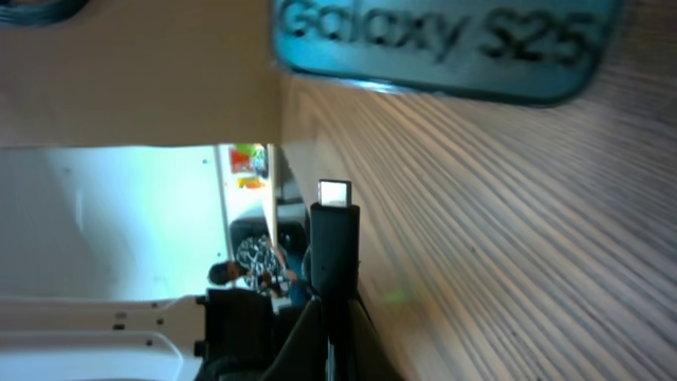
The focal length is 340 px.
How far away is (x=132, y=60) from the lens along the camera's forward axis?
25.57 inches

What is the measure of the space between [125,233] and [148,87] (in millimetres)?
1914

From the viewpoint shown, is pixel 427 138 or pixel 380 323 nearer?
pixel 427 138

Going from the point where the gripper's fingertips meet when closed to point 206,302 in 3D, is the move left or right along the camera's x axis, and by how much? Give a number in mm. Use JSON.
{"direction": "left", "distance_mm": 118}

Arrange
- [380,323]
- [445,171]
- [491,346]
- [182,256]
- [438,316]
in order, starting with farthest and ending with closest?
[182,256] > [380,323] > [438,316] > [445,171] > [491,346]

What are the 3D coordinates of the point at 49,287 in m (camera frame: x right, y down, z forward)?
(-1.904, 0.651, 2.260)

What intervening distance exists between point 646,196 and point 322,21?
0.351 feet

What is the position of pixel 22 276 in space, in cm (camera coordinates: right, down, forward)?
(-201.2, 56.2, 218.9)

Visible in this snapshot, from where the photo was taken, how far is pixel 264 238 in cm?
224.6

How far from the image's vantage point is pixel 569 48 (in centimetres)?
6.1

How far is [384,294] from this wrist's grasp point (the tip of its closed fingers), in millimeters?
218

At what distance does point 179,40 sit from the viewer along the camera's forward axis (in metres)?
0.654

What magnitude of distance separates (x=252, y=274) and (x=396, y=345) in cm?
215.8

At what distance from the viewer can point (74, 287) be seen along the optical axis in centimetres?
230.0

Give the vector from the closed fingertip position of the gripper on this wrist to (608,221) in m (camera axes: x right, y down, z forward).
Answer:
(0.091, -0.024, 0.018)

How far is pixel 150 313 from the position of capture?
11.24 inches

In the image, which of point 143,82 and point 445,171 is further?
point 143,82

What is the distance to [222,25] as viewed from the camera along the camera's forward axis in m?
0.662

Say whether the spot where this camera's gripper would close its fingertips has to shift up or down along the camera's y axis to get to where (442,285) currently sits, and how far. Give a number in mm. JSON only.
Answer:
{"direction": "down", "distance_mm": 24}

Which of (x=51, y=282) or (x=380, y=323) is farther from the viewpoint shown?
(x=51, y=282)

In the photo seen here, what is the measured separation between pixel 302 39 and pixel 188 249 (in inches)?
99.47

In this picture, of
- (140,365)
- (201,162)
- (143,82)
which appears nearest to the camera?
(140,365)

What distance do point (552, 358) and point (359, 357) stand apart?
121mm

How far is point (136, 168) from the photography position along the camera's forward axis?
208.7 centimetres

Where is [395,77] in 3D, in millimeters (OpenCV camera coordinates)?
(13, -24, 72)

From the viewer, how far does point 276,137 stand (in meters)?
0.788

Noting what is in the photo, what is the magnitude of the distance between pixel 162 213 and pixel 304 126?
2000 millimetres
